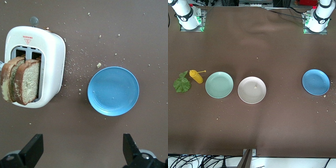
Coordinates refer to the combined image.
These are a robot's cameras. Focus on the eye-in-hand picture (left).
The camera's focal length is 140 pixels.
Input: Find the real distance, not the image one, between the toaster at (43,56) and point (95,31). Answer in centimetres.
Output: 22.8
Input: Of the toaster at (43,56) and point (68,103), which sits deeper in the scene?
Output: point (68,103)
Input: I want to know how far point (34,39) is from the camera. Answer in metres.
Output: 0.347
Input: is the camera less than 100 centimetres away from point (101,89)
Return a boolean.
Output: True
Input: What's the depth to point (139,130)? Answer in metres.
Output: 0.569
